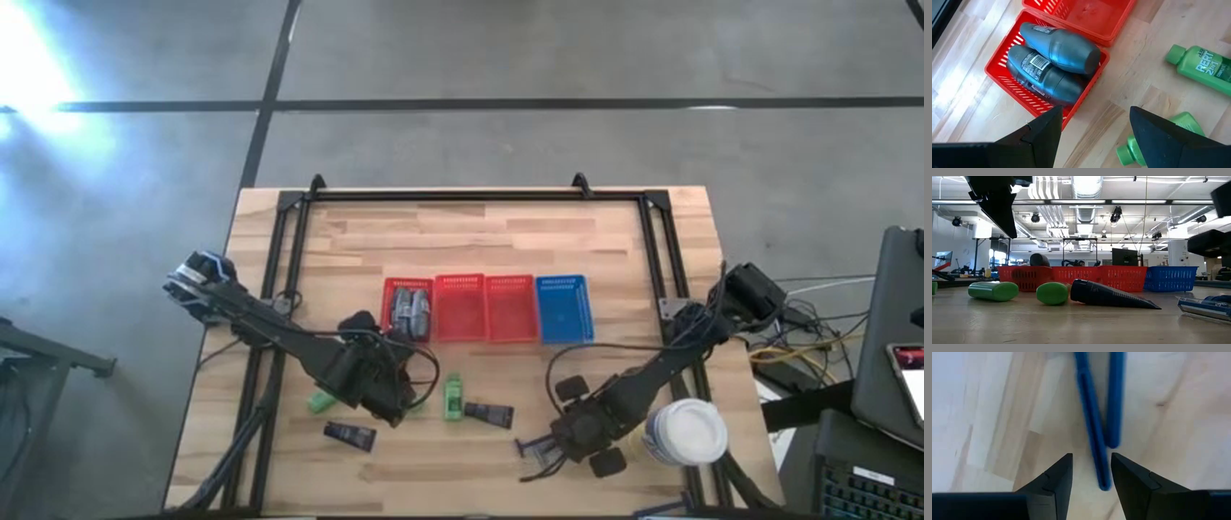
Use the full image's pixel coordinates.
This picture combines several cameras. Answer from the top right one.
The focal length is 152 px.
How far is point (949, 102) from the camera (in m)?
0.325
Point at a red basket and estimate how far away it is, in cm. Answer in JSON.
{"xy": [1002, 76], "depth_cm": 24.7}
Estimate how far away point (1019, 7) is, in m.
0.324
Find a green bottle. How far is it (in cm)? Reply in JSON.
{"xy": [1202, 70], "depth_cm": 18.8}
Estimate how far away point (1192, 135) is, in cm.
6.4
